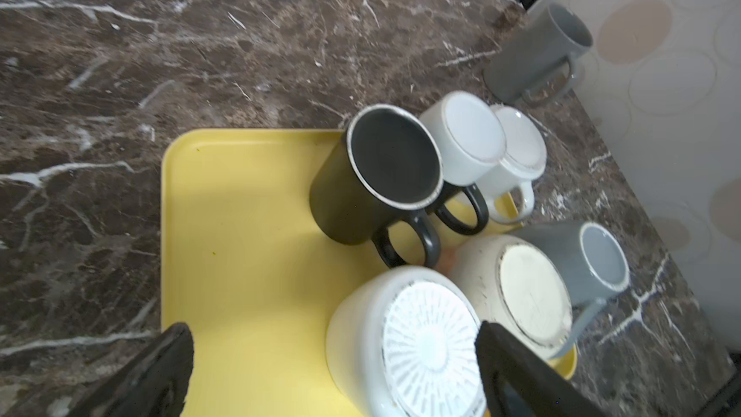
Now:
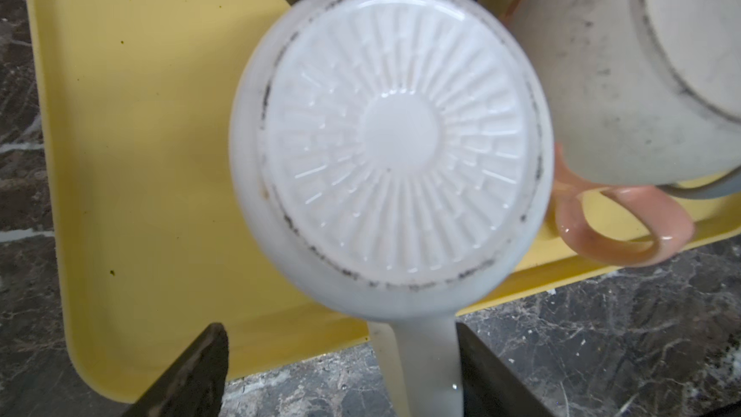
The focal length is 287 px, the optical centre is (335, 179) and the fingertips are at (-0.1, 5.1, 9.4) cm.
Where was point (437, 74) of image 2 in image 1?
[447, 323]
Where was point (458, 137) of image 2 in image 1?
[454, 356]
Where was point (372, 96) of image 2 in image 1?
[422, 327]
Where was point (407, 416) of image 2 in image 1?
out of view
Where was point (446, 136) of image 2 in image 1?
[449, 354]
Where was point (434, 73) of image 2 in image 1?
[446, 322]
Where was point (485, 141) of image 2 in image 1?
[464, 360]
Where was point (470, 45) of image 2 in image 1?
[459, 312]
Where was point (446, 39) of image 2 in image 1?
[450, 307]
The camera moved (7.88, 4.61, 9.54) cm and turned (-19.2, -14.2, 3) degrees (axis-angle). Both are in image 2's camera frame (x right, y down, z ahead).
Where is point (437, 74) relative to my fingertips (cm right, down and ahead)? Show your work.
Same point in image 1: (447, 323)
Lens distortion: small, but non-square pixels can throw off triangulation
Depth by eye ~ 7.6 cm
Right of the camera ~ 2.7 cm
Down from the camera ~ -2.6 cm
Offset = (right, down, depth) - fingertips = (2.7, -2.6, 7.6) - (-0.1, 5.1, 9.4) = (2.8, -7.7, -1.8) cm
Is that point where the fingertips would close? no
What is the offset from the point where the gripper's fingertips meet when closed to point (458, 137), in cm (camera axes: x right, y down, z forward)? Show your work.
Same point in image 1: (454, 356)
Lens distortion: small, but non-square pixels can throw off triangulation
Depth by eye ~ 7.5 cm
Right of the camera = (x - centre x) * depth / focal length = (458 - 335) * 7.5 / 287 = 3.2 cm
Down from the camera = (y - centre y) * depth / focal length = (137 - 179) * 7.5 / 287 = -1.1 cm
Offset = (right, down, depth) - fingertips = (3.2, -1.1, 7.5) - (-0.1, 5.1, 9.4) = (3.3, -6.2, -1.9) cm
Is that point where the fingertips would close? no
